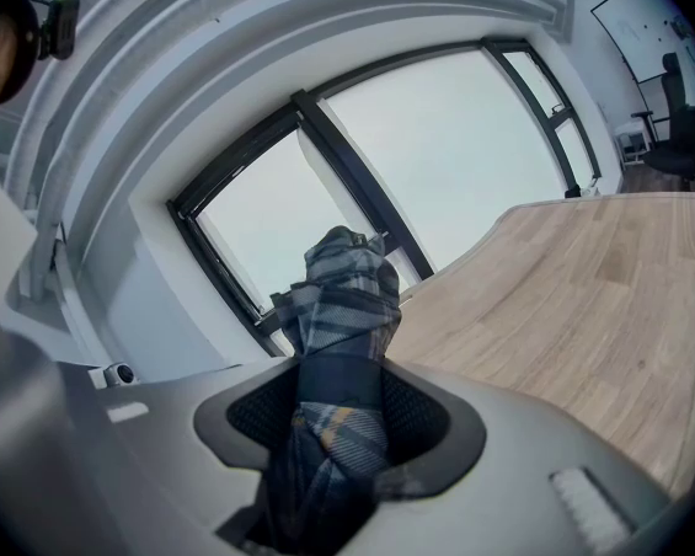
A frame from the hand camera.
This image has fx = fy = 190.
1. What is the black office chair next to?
The black office chair is next to a small white stand or cabinet.
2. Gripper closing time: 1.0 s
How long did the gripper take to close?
1.0 s
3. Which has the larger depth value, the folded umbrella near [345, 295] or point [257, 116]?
Point [257, 116], it's more distant.
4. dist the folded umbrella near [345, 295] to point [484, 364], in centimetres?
Best guess: 32.7 cm.
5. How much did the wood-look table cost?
The photo can't tell me that.
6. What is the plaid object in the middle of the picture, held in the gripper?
A folded umbrella.
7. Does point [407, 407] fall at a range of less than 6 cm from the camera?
Nope
